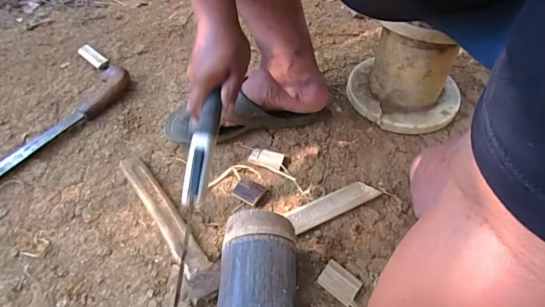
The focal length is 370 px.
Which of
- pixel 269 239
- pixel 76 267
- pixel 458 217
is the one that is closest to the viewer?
pixel 458 217

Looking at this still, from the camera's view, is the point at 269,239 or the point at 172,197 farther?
the point at 172,197

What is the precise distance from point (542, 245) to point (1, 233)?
2.166 ft

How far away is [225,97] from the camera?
1.537 ft

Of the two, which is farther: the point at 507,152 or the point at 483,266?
the point at 483,266

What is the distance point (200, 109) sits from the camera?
466 mm

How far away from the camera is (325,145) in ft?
2.114

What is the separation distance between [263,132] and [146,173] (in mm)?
210

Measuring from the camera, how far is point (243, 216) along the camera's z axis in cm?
46.5

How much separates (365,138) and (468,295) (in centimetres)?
47.0

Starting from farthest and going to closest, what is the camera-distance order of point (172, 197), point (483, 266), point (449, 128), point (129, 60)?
point (129, 60) → point (449, 128) → point (172, 197) → point (483, 266)

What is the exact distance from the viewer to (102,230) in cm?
55.5

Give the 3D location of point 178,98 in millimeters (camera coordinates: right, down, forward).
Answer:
(-185, -110, 722)

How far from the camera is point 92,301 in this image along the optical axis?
1.604 ft

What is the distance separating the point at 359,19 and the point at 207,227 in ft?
2.013

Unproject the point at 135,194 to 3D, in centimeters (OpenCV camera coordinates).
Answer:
(-22.0, 6.5, 59.2)

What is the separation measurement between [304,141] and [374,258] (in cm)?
22.8

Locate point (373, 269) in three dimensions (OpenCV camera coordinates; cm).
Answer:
(13.4, 15.3, 50.5)

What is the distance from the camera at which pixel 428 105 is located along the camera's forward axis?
0.642 metres

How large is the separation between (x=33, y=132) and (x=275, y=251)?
0.532 m

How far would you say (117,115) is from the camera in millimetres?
701

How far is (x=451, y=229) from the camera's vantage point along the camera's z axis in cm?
21.0

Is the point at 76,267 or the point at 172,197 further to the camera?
the point at 172,197
